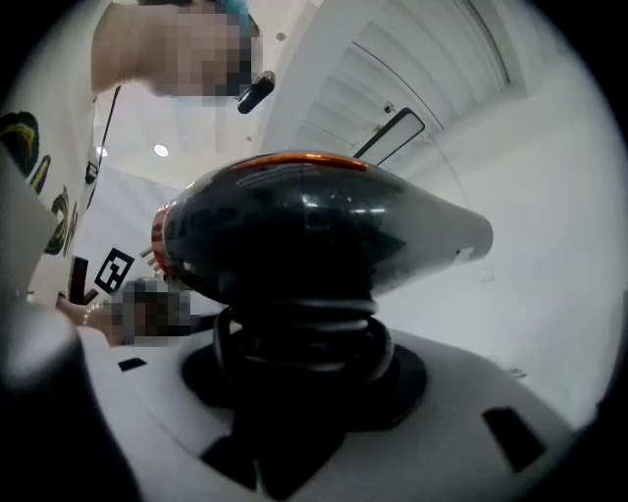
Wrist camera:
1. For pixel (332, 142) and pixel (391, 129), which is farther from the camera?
Pixel (332, 142)
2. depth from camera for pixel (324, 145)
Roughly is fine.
1.28 meters
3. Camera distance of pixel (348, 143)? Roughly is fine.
1.24 meters
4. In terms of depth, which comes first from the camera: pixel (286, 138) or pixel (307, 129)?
Pixel (286, 138)
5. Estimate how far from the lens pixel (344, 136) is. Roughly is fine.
1.17 meters
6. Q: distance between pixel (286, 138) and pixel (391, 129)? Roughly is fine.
0.75 meters
